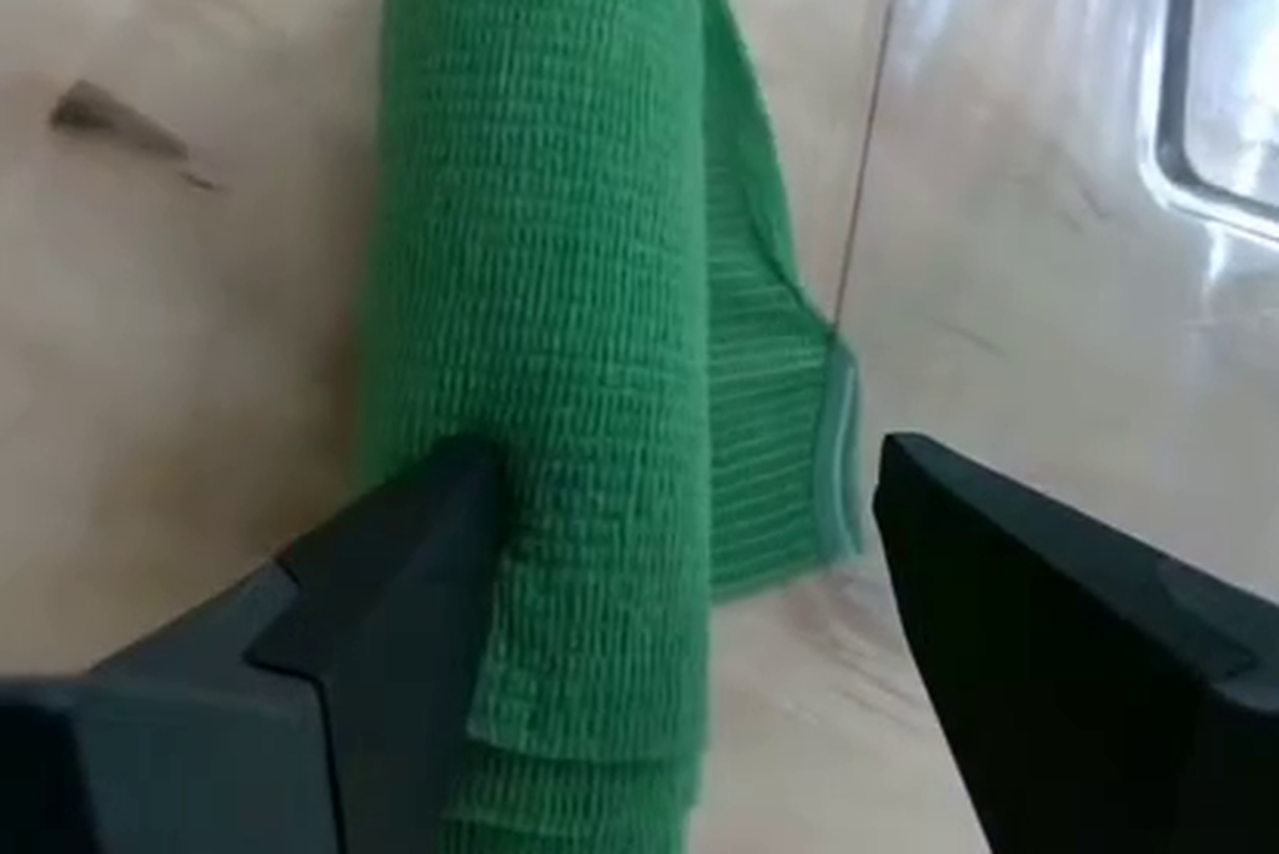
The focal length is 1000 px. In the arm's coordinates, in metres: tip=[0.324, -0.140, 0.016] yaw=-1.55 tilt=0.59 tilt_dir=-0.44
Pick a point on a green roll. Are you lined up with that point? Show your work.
Green roll: pixel (593, 328)
Where the gripper would land: (692, 472)
Gap right in the picture ~ -0.012 m
Gap up in the picture ~ 0.015 m
Picture right, in the arm's axes = (cos(yaw), sin(yaw)) = (cos(-1.55), sin(-1.55)) = (0.021, -1.000)
Picture up, in the arm's axes = (-sin(yaw), cos(yaw)) = (1.000, 0.021)
Move = gap right * picture right + gap up * picture up = -0.012 * (0.021, -1.000) + 0.015 * (1.000, 0.021) = (0.015, 0.012) m
Goal = tip + move = (0.324, -0.140) + (0.015, 0.012) = (0.339, -0.128) m
Length of the move = sqrt(0.015**2 + 0.012**2) = 0.019 m
Lined up (within 0.02 m)? 0.019 < 0.02, so yes
